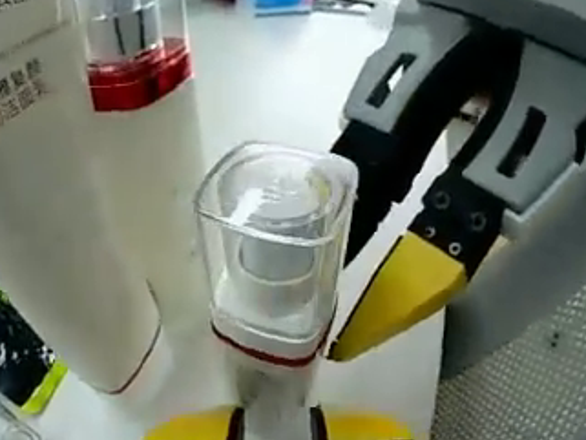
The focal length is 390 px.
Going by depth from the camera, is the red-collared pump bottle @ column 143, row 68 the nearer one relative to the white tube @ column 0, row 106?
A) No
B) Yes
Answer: A
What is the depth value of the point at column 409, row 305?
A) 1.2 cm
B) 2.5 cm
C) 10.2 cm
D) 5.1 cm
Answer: C
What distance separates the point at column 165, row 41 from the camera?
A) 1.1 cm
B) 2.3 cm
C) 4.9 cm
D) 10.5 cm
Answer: D
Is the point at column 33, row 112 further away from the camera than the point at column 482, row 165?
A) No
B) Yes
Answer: A
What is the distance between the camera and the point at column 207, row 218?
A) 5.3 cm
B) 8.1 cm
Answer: B
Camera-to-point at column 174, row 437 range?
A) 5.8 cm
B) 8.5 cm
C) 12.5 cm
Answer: B
